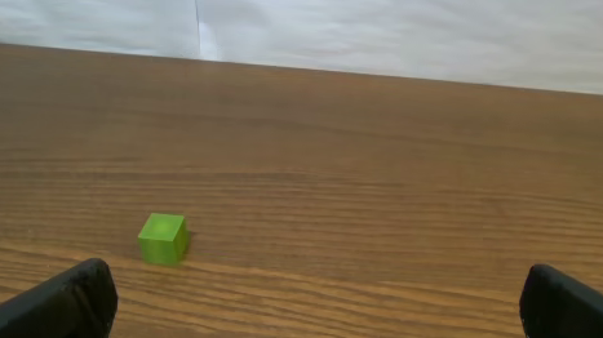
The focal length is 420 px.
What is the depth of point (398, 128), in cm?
50.3
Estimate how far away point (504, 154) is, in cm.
46.6
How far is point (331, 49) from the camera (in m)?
0.616
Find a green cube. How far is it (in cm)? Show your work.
Location: (164, 235)
Endpoints: (160, 264), (165, 215)
Apparent size = sqrt((165 - 160)^2 + (264 - 215)^2) = 49 px
Actual size ≈ 3.6 cm
Depth = focal length * actual size / apparent size = 420 * 3.6 / 49 = 30.9 cm
